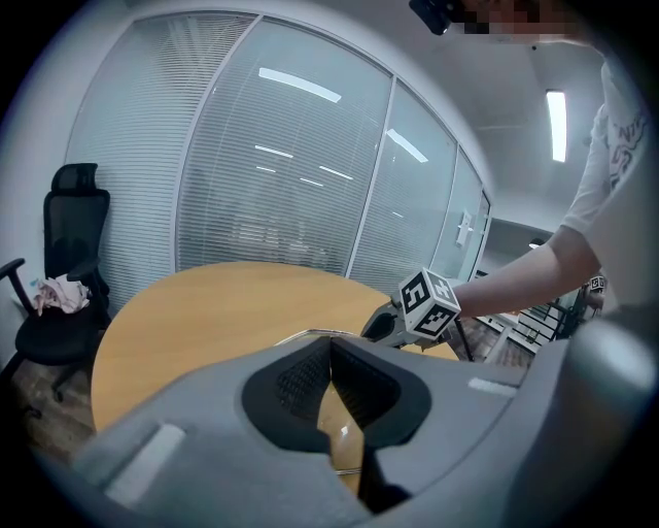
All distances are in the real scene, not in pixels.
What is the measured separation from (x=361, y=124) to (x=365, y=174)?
1.162 feet

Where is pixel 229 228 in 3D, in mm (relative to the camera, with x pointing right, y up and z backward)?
(-541, 179, -740)

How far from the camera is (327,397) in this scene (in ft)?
0.693

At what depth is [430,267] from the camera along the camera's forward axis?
1.625m

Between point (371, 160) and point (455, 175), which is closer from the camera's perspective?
point (371, 160)

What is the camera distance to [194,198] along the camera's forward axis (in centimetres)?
61.6

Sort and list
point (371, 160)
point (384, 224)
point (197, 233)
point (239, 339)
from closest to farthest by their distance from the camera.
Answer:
point (239, 339), point (197, 233), point (371, 160), point (384, 224)

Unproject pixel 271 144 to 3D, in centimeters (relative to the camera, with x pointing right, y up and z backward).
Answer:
(-31.3, 62.4, -68.6)

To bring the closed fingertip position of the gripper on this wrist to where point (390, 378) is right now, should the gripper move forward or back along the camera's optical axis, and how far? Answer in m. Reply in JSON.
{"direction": "back", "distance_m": 0.052}

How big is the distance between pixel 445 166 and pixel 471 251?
174.2 cm

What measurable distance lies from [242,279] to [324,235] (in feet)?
1.887

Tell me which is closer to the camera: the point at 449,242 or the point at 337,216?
the point at 337,216

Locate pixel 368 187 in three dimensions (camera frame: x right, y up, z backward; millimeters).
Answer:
(261, 510, -987)

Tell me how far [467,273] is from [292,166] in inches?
133.87

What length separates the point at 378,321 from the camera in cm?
30.2

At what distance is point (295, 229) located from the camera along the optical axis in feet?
2.912

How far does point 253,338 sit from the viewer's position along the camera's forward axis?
11.84 inches

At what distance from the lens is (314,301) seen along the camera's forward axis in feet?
1.776

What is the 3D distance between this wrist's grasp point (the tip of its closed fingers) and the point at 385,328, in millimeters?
240

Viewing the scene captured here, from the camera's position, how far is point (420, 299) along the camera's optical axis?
0.665ft

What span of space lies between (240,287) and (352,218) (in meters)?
0.796

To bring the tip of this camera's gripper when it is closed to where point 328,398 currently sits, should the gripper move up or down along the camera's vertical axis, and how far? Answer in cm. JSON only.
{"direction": "down", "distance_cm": 17.5}

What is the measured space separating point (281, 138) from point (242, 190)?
35.3cm

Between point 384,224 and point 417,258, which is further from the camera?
point 417,258

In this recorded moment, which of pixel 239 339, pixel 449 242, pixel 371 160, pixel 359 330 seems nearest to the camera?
pixel 239 339

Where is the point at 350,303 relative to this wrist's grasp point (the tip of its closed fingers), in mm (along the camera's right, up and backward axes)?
(72, -110, -479)

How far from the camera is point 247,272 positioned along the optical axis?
24.70 inches
